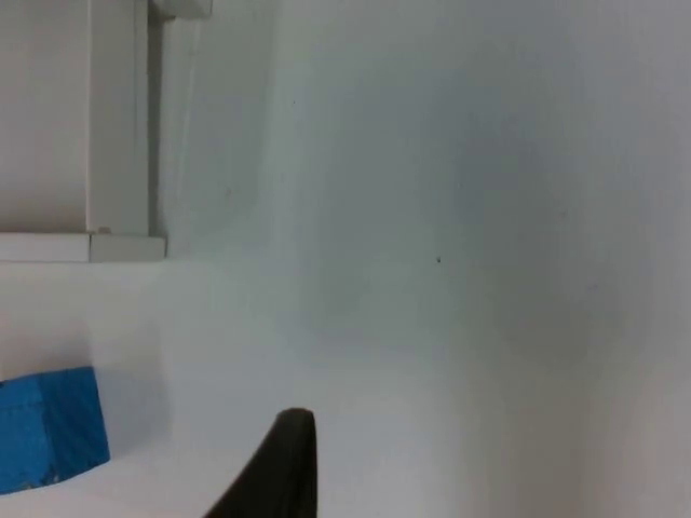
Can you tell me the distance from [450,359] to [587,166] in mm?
115

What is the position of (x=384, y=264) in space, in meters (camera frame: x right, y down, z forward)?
(0.020, -0.007, 0.330)

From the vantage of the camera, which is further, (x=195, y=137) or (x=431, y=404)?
(x=195, y=137)

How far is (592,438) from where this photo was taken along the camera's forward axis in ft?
1.01

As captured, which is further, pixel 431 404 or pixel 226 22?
pixel 226 22

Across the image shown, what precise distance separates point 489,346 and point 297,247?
0.11m

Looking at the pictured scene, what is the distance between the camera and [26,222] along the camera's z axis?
35.8 centimetres

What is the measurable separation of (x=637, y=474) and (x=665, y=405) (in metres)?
0.03

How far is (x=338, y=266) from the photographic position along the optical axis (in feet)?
1.09

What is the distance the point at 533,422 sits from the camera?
1.028 feet

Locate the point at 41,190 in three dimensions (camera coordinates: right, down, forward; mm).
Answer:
(-163, -47, 359)

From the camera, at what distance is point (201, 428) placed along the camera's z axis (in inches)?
13.18

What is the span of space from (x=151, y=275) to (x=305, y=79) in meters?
0.13

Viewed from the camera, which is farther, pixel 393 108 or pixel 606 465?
pixel 393 108

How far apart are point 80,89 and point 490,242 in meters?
0.23

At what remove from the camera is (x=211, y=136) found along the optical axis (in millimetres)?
349

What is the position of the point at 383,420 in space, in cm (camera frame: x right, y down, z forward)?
(1.9, 7.0, 32.3)

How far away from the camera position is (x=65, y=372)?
0.32m

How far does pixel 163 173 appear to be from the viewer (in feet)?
1.15

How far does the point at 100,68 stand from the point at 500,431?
0.801ft

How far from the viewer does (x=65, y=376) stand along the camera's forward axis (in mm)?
319
